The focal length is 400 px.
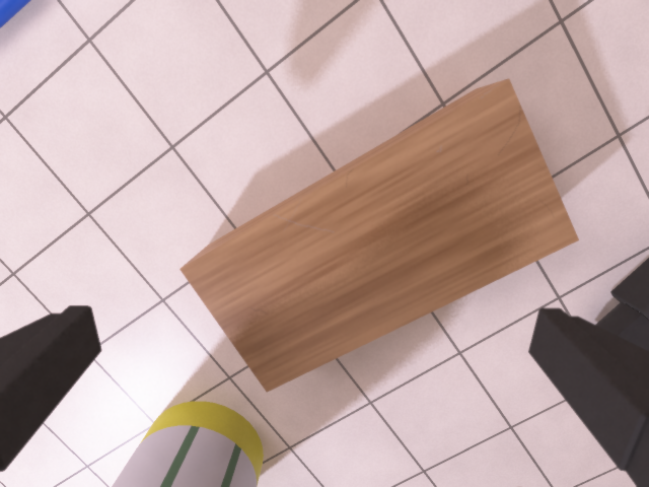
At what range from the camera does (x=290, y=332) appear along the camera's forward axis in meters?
0.130

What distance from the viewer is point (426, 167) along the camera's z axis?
0.114 metres

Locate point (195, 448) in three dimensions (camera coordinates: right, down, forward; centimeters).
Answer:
(-4.8, 7.6, 14.7)

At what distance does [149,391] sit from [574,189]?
18.7 cm

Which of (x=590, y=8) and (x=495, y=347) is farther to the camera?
(x=495, y=347)

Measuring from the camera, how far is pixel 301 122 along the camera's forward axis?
138mm

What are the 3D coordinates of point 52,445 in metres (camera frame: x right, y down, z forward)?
(-0.126, 0.093, 0.182)

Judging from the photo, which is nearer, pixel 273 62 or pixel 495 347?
pixel 273 62

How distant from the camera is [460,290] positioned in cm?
12.3

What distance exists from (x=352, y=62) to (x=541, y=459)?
0.594 ft

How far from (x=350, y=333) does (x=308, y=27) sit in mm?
101

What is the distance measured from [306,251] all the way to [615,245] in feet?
0.376

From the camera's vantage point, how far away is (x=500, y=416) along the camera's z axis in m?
0.168

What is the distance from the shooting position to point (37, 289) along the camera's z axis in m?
0.161

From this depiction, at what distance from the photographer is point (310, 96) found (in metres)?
0.136

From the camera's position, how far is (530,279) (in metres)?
0.150

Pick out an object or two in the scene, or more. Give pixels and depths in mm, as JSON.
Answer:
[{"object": "block", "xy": [385, 238], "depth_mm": 120}]

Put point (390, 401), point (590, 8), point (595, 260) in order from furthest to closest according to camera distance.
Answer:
point (390, 401) → point (595, 260) → point (590, 8)
